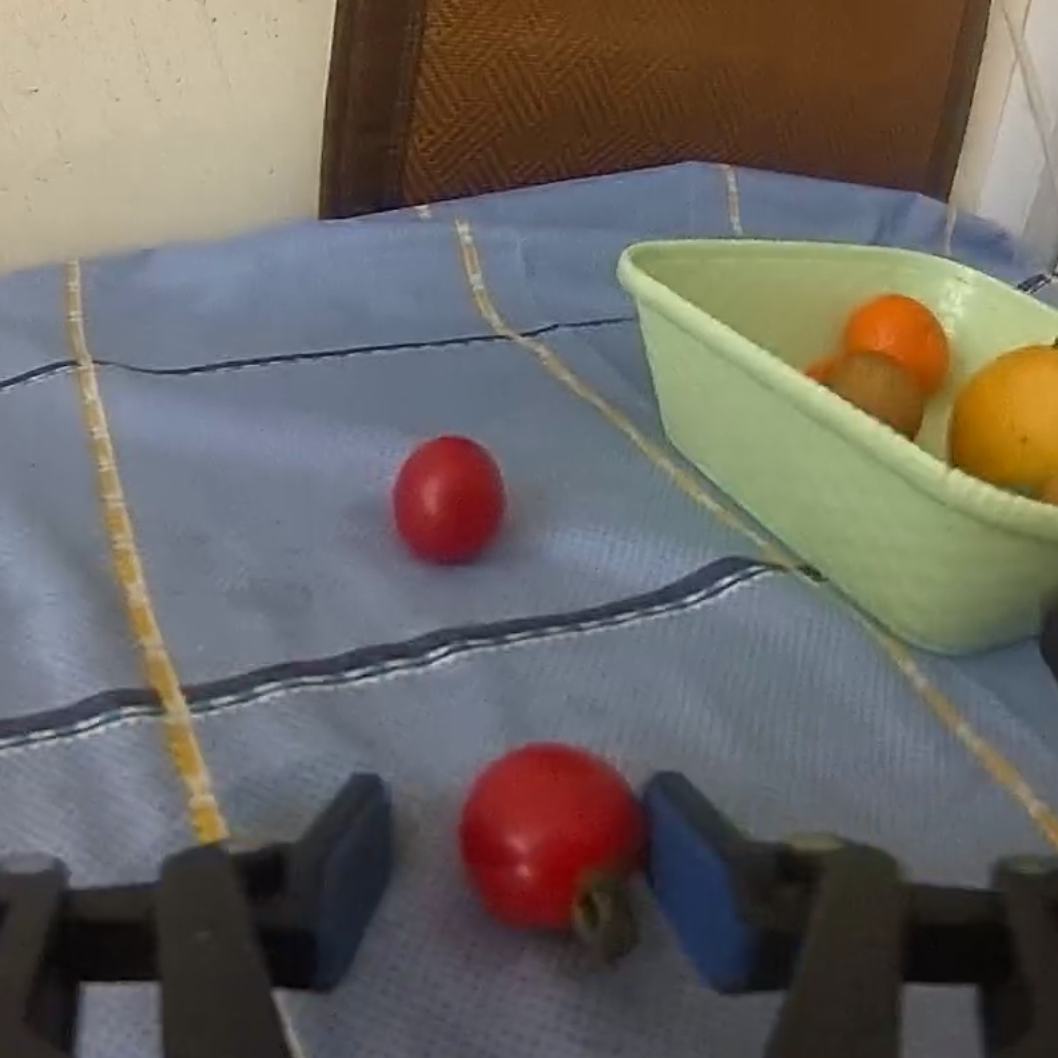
[request] In a horizontally mirrored copy of this shot, the large yellow fruit seen at (1047,418) sits on which side of the red tomato seen at (549,835), left or right?
[A] right
[B] left
[reply] [B] left
[request] For a viewer looking at a mirror reflection of this photo, which item sits on the right-hand side, the red tomato seen at (549,835) or the large yellow fruit seen at (1047,418)?
[A] the large yellow fruit
[B] the red tomato
[reply] [B] the red tomato
[request] Which way should the pale green tray seen at (880,532) slide to get closer to the centre of the photo, left or right?
[A] right
[B] left
[reply] [B] left
[request] If the two were slid sideways, each keeping its distance from the camera, until they overlapped in the picture, which of the red tomato seen at (549,835) or the large yellow fruit seen at (1047,418) would be on top?
[A] the large yellow fruit
[B] the red tomato
[reply] [B] the red tomato
